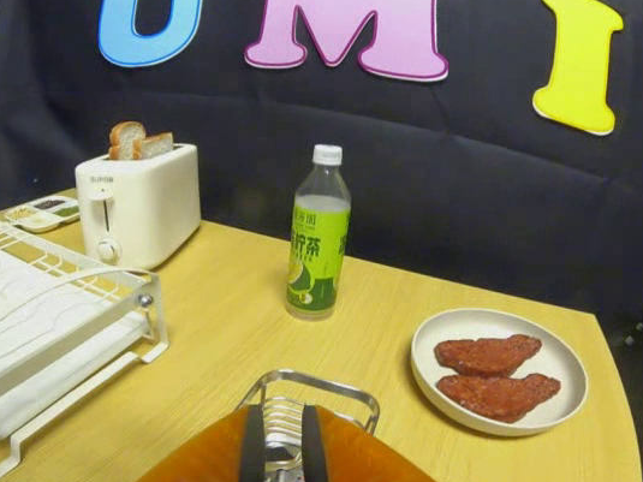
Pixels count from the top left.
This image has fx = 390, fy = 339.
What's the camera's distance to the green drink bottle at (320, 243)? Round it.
40cm

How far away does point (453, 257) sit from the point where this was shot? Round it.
67cm

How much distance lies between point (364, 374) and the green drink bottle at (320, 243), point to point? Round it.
16cm

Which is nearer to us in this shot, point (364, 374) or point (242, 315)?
Point (364, 374)

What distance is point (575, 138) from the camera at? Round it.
54cm

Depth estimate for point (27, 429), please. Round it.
20cm

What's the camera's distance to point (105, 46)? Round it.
67cm

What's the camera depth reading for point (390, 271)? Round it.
59cm

